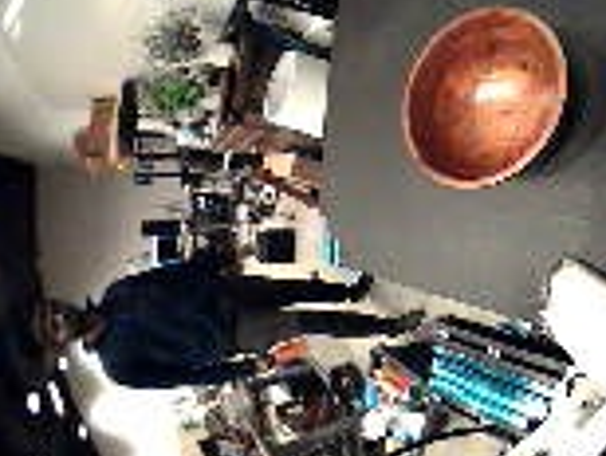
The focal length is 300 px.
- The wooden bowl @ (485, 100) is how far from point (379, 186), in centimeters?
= 23.9
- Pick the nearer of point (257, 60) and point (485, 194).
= point (485, 194)
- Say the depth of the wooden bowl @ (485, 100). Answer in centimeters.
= 30.7
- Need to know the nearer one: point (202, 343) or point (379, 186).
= point (379, 186)
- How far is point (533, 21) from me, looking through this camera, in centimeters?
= 17.8
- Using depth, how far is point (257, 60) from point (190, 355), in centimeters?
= 127.8
